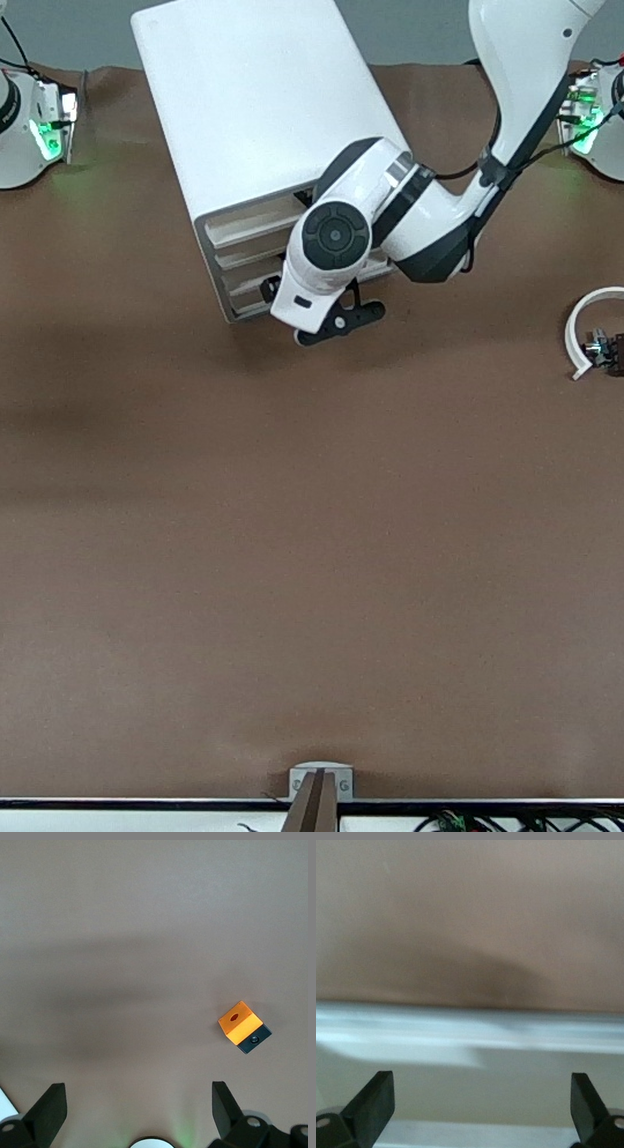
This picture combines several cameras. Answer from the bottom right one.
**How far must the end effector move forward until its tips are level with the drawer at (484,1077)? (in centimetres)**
~4.9 cm

